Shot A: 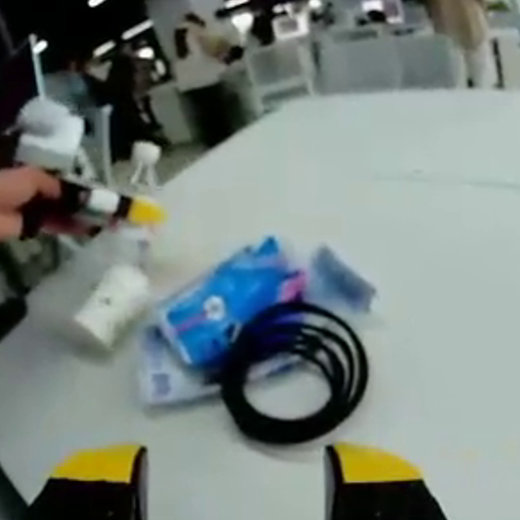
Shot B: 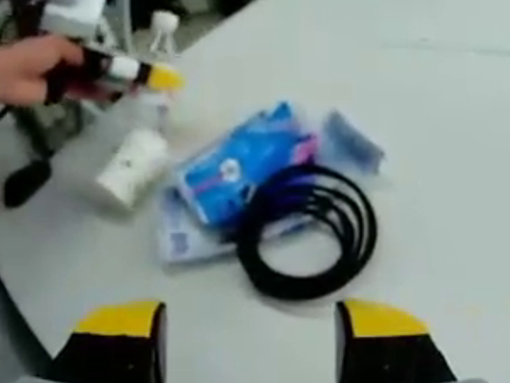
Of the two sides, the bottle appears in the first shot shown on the left.
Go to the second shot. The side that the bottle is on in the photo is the left.
